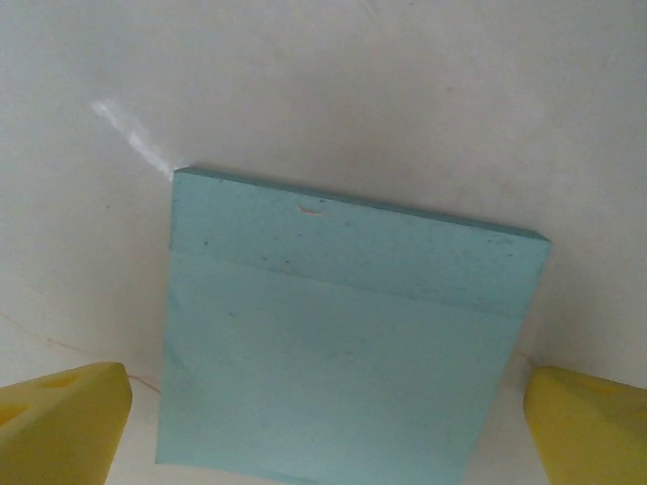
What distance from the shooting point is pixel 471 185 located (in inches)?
3.17

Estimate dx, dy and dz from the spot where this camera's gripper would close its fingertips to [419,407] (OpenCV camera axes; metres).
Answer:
(0.022, 0.006, 0.001)

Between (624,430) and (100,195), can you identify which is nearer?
(624,430)

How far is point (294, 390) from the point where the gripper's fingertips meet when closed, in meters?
0.009

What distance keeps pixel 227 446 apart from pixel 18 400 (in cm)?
5.0

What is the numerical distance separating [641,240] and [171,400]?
0.113 metres

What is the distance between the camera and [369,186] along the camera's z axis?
0.083m

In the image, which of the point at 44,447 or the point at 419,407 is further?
the point at 419,407

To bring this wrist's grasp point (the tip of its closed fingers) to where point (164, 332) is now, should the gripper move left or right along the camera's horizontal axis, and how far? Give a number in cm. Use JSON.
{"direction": "left", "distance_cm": 3.8}

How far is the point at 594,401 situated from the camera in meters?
0.073

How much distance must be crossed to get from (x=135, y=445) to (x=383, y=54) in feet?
0.392

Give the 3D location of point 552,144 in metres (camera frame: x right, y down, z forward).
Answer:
(0.045, -0.019, 0.077)

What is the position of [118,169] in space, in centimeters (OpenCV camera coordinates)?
(-4.4, -1.6, 8.6)

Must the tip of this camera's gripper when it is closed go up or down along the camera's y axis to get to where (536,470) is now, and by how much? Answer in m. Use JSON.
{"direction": "down", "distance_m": 0.027}

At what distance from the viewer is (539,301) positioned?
0.088m

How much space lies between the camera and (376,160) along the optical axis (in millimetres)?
80

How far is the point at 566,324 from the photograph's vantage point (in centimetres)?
8.9

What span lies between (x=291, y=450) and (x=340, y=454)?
13 mm

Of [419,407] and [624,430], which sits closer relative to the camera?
[624,430]

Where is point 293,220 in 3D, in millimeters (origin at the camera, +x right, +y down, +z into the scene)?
(-6, -5, 84)

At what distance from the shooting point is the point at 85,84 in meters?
0.080

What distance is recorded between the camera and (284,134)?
8.0 centimetres

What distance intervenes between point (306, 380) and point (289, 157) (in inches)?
2.09

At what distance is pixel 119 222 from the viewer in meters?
0.090

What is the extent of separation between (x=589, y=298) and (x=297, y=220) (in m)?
0.066
